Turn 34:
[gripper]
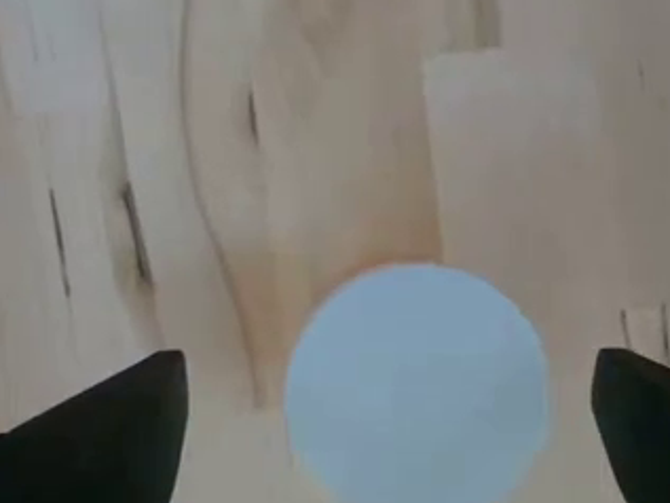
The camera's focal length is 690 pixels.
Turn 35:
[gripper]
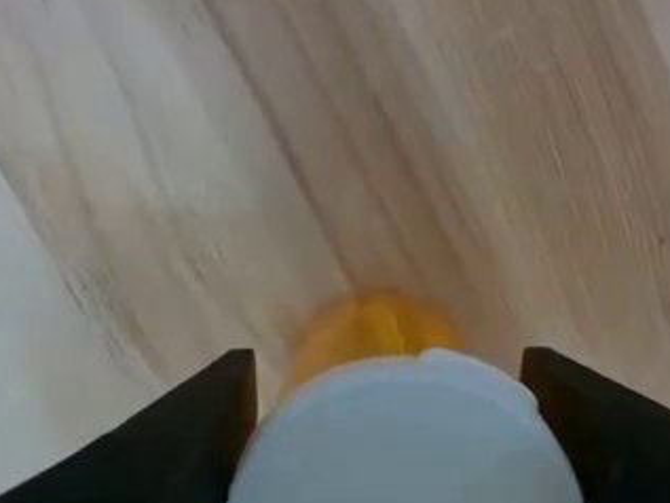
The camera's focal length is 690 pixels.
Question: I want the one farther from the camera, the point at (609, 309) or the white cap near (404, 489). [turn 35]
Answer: the point at (609, 309)

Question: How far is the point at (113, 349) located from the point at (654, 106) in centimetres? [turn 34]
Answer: about 15.5 cm

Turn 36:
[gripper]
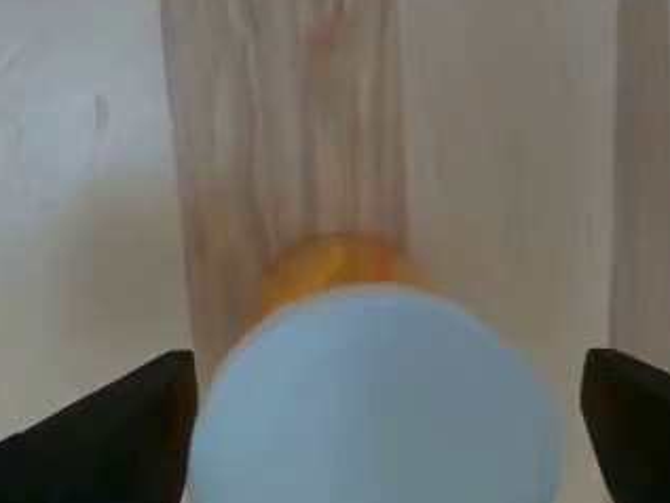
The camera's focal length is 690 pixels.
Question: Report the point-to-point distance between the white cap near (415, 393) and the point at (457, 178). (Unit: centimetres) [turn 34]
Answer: about 7.9 cm

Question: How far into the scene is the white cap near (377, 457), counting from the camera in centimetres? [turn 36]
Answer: about 8.2 cm

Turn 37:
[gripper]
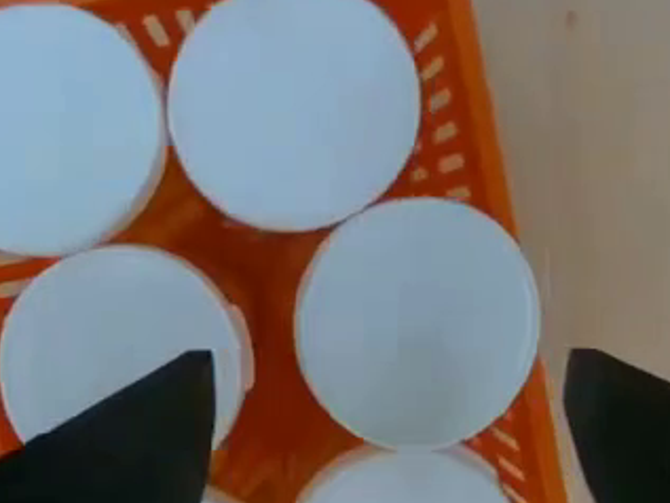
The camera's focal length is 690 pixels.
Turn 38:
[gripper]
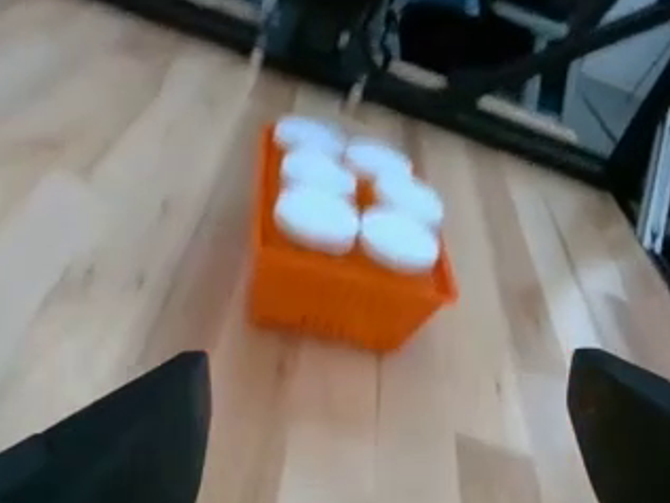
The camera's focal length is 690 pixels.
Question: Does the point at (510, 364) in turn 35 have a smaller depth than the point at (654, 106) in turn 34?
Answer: yes

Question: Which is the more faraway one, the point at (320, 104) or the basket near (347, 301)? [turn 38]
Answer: the point at (320, 104)

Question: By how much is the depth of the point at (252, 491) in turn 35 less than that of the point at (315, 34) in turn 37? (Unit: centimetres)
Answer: 4.0 cm

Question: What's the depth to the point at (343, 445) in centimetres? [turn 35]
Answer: about 8.2 cm

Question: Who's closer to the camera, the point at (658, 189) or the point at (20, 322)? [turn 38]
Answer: the point at (20, 322)

